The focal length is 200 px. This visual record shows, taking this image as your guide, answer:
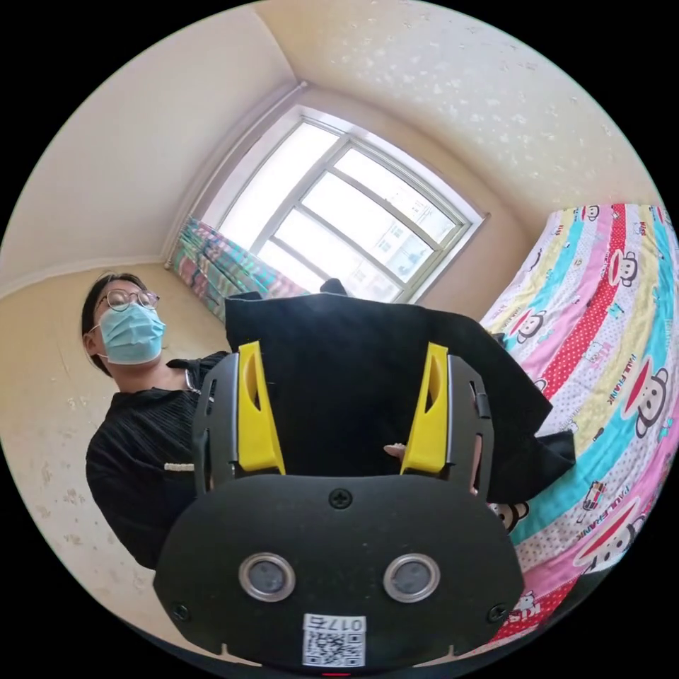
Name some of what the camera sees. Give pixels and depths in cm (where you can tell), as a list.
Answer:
- striped cartoon-print bed sheet [608,368]
- person [134,438]
- black pants [353,382]
- window [339,219]
- patterned curtain [226,265]: 188.1 cm

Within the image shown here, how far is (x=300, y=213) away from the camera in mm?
2055

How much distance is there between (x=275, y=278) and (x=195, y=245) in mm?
1153

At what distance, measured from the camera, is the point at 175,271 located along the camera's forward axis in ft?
6.714

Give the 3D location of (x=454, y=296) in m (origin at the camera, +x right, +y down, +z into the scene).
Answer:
(1.175, -0.500, 1.725)

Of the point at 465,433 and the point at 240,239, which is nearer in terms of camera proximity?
the point at 465,433

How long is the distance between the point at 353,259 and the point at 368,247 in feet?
0.722

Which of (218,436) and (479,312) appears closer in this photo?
(218,436)

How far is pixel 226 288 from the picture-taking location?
188.7cm

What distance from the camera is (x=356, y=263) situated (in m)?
2.161

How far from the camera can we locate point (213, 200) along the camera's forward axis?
5.870 feet

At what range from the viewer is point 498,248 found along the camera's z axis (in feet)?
4.735

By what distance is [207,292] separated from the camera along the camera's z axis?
6.835ft

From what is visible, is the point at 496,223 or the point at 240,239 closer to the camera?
the point at 496,223

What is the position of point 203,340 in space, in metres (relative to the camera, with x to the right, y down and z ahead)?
(-1.342, -0.065, 1.780)

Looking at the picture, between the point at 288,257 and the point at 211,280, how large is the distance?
95.2cm

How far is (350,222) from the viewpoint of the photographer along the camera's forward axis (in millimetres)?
2022

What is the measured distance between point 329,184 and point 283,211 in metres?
0.647
